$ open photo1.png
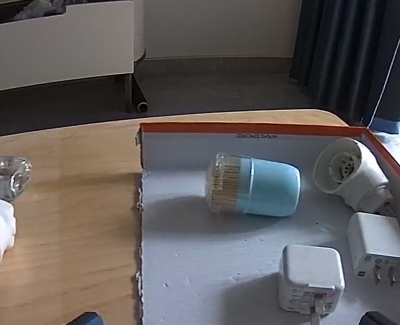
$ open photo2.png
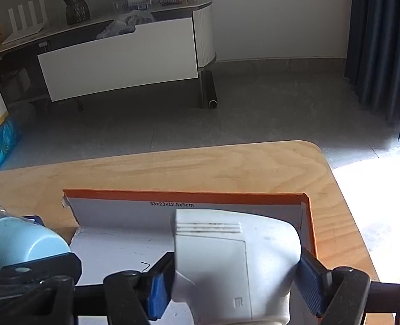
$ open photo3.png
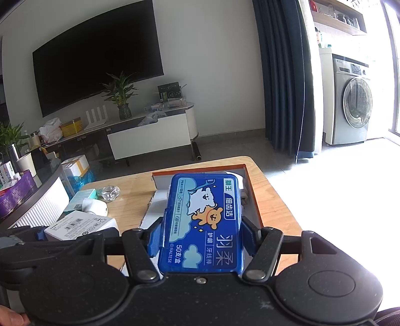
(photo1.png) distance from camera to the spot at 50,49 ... 1.113 metres
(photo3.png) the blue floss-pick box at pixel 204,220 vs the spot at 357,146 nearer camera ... The blue floss-pick box at pixel 204,220
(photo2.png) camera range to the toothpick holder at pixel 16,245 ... 0.135 metres
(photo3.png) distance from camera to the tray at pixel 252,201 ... 0.319 metres
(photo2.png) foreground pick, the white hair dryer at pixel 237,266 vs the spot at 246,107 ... The white hair dryer at pixel 237,266
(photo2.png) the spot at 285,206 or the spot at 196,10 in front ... The spot at 285,206
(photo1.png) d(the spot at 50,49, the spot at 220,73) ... 0.828 metres
